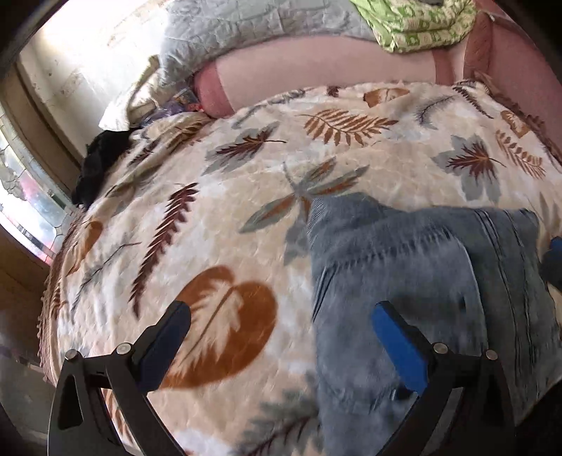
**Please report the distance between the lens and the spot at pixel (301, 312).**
~17.5 cm

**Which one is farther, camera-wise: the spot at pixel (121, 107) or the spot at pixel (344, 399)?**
the spot at pixel (121, 107)

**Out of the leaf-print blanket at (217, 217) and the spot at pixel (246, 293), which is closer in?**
the spot at pixel (246, 293)

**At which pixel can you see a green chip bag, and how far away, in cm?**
green chip bag not visible

